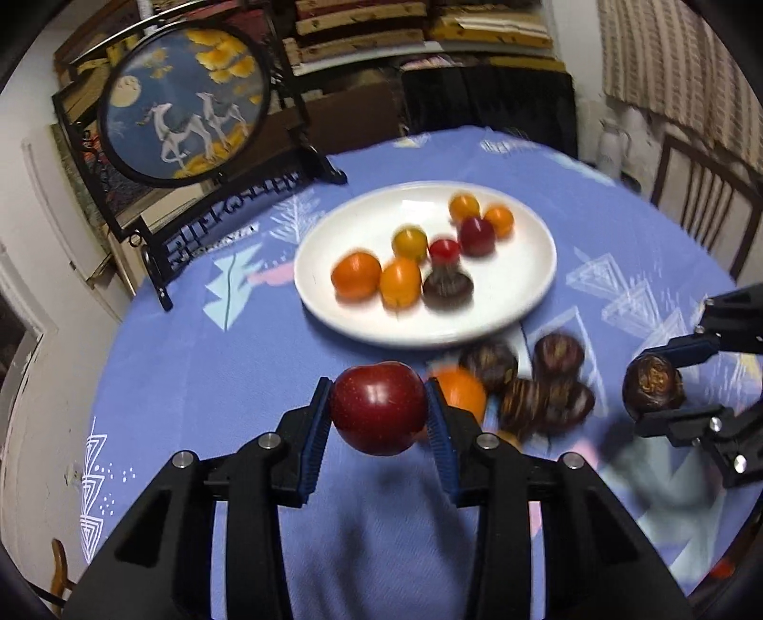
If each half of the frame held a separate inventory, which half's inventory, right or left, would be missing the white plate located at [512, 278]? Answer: left
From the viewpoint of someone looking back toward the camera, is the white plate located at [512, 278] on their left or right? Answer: left
